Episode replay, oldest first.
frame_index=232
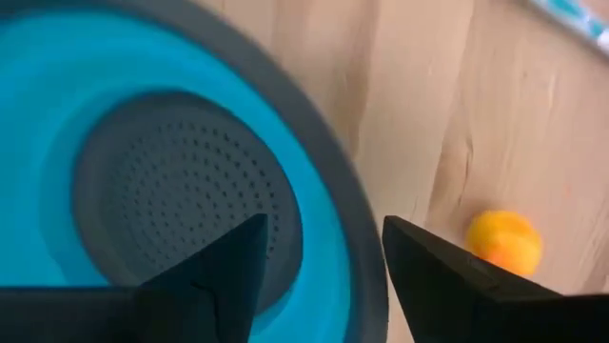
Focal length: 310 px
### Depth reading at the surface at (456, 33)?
about 5.6 inches

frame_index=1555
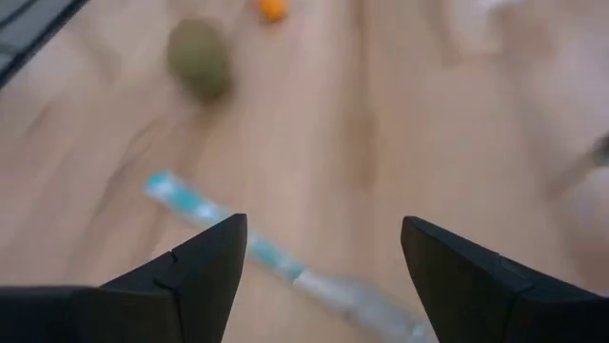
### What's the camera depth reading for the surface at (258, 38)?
about 12.5 inches

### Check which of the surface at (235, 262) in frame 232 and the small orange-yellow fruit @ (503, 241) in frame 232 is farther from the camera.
the small orange-yellow fruit @ (503, 241) in frame 232

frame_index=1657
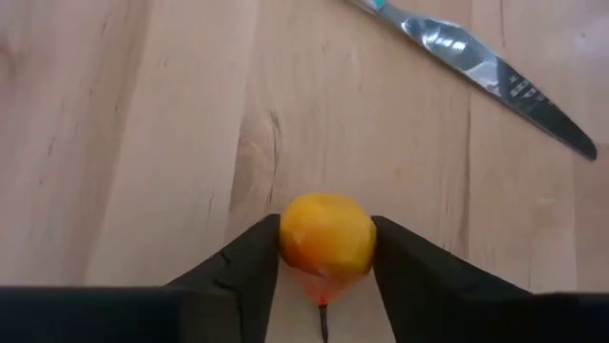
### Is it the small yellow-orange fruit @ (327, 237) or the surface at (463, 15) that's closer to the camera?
the small yellow-orange fruit @ (327, 237)

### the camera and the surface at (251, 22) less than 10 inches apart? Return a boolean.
true

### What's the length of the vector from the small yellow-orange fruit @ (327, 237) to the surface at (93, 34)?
about 4.6 inches

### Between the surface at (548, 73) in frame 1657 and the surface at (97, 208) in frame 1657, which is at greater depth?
the surface at (548, 73) in frame 1657

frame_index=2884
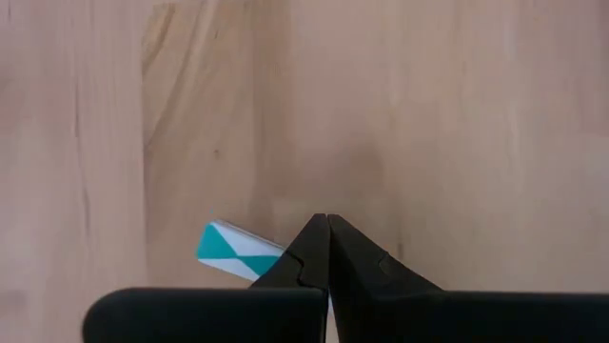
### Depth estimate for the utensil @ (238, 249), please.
about 4.4 inches

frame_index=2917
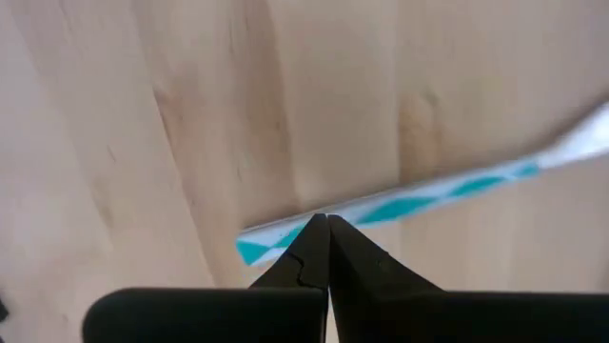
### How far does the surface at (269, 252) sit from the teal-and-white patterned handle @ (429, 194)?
about 2.8 inches

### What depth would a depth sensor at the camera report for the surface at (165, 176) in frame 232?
about 6.8 inches

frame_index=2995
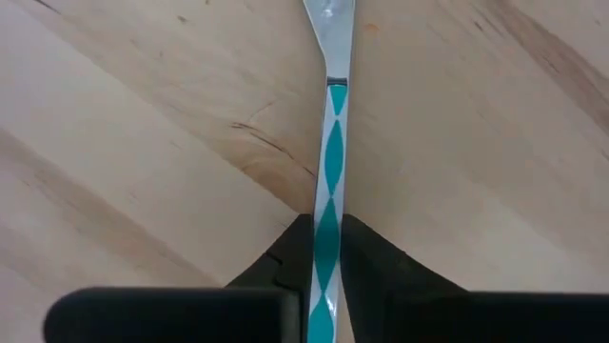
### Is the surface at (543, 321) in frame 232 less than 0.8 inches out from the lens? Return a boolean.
false

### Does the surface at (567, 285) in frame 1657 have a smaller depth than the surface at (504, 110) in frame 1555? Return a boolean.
true

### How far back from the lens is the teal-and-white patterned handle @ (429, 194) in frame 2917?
about 4.8 inches

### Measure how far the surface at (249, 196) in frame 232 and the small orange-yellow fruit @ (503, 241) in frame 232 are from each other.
about 4.8 inches

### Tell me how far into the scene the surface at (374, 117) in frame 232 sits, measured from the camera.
about 6.1 inches

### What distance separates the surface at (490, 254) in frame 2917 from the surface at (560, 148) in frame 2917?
about 1.9 inches

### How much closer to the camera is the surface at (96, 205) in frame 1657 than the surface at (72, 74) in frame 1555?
7.3 inches

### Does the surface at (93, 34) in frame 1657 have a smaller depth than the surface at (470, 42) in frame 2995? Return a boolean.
false

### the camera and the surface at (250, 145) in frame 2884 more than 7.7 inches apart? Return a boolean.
false

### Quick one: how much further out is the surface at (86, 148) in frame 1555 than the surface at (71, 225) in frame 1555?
about 1.5 inches

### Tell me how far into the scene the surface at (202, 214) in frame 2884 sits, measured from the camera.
about 4.6 inches

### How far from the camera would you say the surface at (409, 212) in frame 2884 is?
about 4.2 inches

